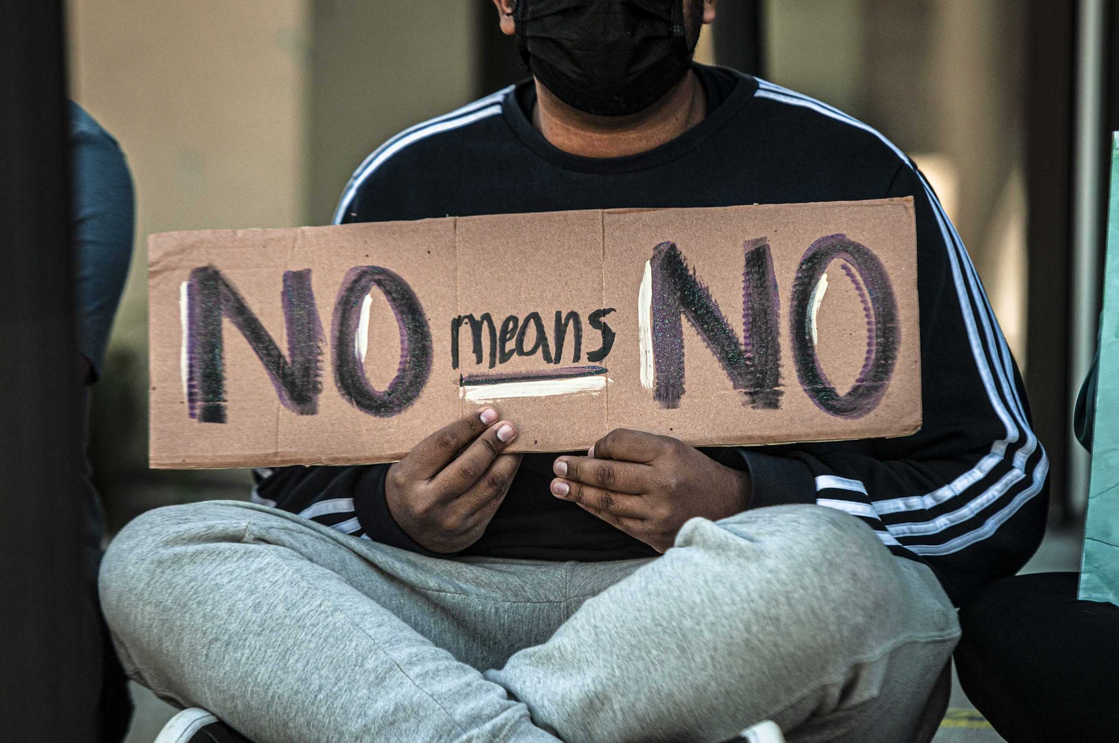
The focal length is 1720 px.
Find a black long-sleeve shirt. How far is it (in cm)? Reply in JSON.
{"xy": [714, 166], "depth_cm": 131.9}
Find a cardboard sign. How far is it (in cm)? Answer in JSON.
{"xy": [535, 332], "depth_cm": 122.7}
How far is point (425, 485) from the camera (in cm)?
121.3
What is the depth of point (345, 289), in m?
1.24
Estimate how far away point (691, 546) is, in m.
1.08
